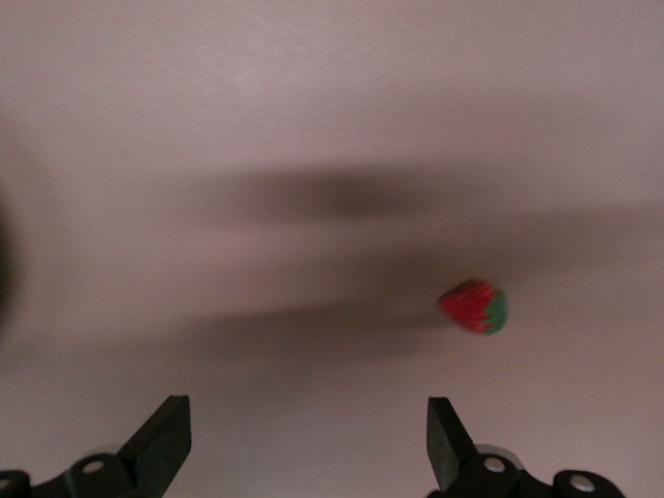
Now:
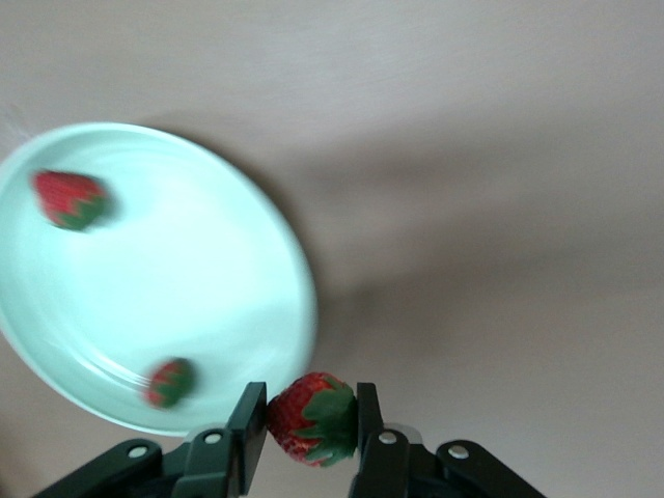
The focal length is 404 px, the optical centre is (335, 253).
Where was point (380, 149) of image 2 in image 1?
[91, 133]
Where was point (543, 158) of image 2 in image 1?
[250, 175]
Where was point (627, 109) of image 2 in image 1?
[324, 147]
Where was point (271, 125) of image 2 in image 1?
out of view
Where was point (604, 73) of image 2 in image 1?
[305, 109]
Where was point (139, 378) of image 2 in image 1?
out of view
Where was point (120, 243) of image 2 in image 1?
out of view
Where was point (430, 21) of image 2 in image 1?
[147, 17]
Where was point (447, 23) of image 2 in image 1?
[164, 24]
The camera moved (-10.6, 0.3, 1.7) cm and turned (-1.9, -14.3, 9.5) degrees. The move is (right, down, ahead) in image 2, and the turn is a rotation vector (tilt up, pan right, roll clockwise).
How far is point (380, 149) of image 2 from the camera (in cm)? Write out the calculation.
Match in image 1: (91, 133)
Lens distortion: small
With the camera's turn undone = (91, 133) rotated by (1.9, 14.3, -9.5) degrees = (196, 162)
Shift in x = 196 − 380 = -184 px
Pixels from centre = 196 − 335 = -139 px
Depth = (focal length × move right − pixels from centre × move ahead) ÷ shift = (404 × (-10.6) − (-139) × 1.7) ÷ (-184) = (-4282.4 − (-236.3)) ÷ (-184) = -4046.1 ÷ (-184) = 22.0 cm
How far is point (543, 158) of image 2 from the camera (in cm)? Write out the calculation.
Match in image 1: (250, 175)
Lens distortion: small
With the camera's turn undone = (250, 175) rotated by (1.9, 14.3, -9.5) degrees = (339, 170)
Shift in x = 339 − 543 = -204 px
Pixels from centre = 339 − 335 = 4 px
Depth = (focal length × move right − pixels from centre × move ahead) ÷ shift = (404 × (-10.6) − 4 × 1.7) ÷ (-204) = (-4282.4 − 6.8) ÷ (-204) = -4289.2 ÷ (-204) = 21.0 cm
